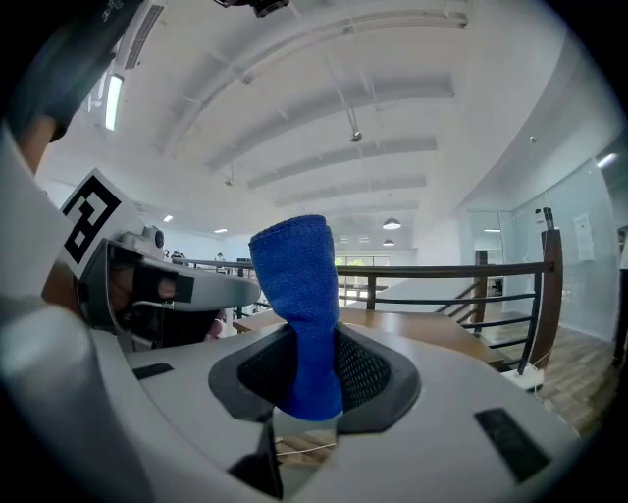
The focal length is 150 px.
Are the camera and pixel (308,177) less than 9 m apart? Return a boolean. true
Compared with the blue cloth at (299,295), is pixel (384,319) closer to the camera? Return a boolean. false
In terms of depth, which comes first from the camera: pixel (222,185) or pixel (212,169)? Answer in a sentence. Pixel (212,169) sits closer.
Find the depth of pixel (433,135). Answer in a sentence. It's 2.16 m away.
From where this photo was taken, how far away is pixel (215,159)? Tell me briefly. About 3.03 m.
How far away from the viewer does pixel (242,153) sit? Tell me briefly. Maybe 2.95 m.
